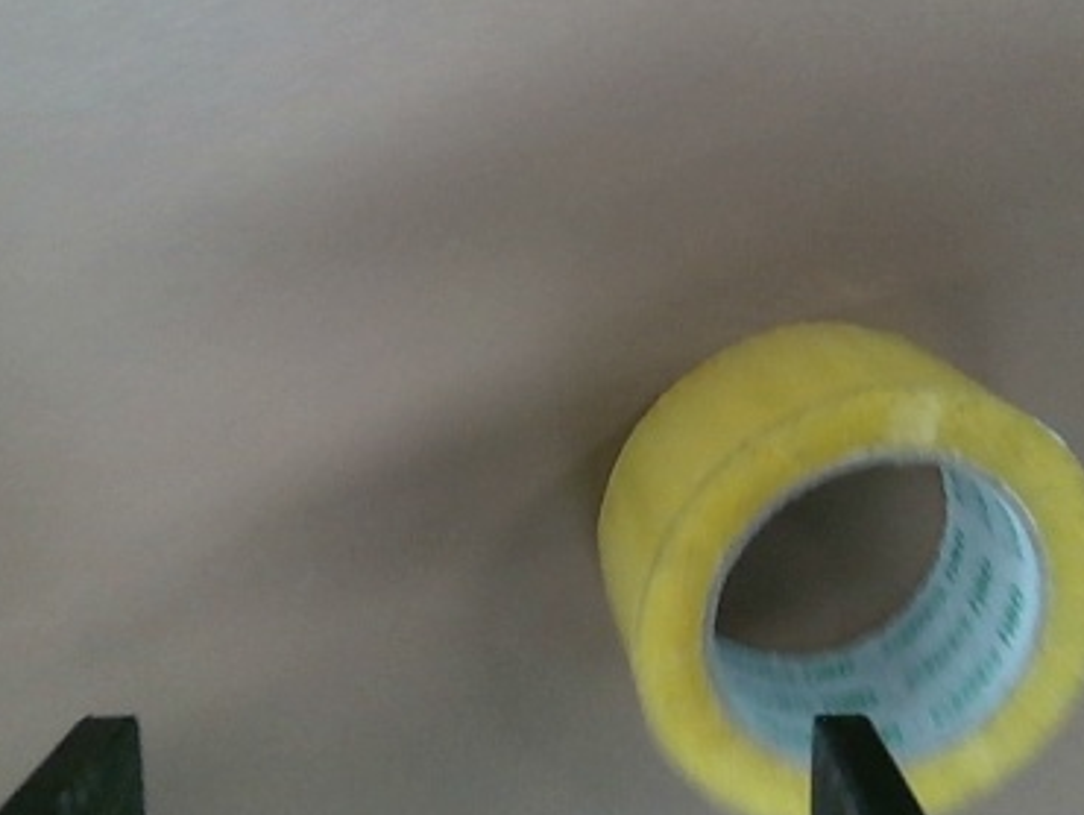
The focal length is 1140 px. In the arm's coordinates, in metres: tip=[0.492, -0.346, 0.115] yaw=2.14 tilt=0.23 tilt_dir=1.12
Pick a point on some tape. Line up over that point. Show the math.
Tape: pixel (777, 447)
Spot straight below the gripper: (448, 435)
Error right in the image ≈ 0.066 m
Error up in the image ≈ 0.014 m
Image right, in the arm's axes = (cos(yaw), sin(yaw)) = (cos(2.14), sin(2.14)) = (-0.539, 0.842)
Image up, in the arm's axes = (-sin(yaw), cos(yaw)) = (-0.842, -0.539)
Move = error right × image right + error up × image up = 0.066 × (-0.539, 0.842) + 0.014 × (-0.842, -0.539) = (-0.047, 0.048) m
Goal = tip + move = (0.492, -0.346) + (-0.047, 0.048) = (0.445, -0.298) m
Distance to move = √((-0.047)² + 0.048²) = 0.067 m
Lined up before the move (within 0.02 m)? 0.067 ≥ 0.02, so no
